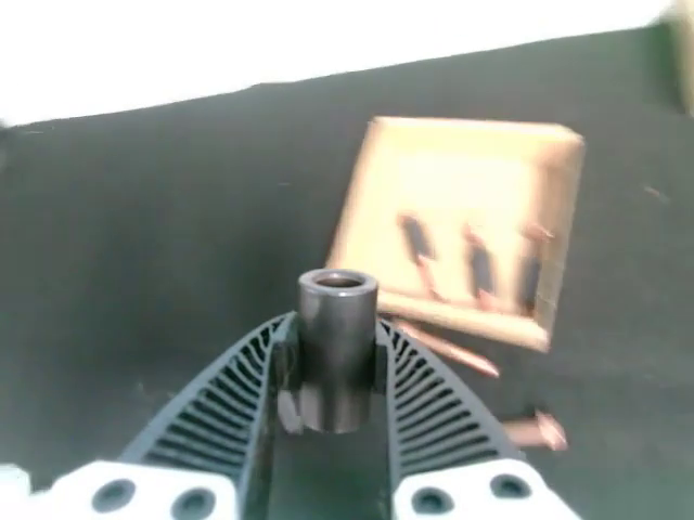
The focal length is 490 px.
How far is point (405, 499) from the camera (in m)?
0.07
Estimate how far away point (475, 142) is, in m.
0.39
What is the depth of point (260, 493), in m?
0.09
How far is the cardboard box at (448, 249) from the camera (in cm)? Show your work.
Physical size ≈ 15.8 cm
Endpoints: (434, 323), (474, 121)
Size in pixels = sqrt((474 - 434)^2 + (323 - 121)^2) = 206 px
Distance = focal length * physical size / size in pixels = 490 * 15.8 / 206 = 37.6 cm
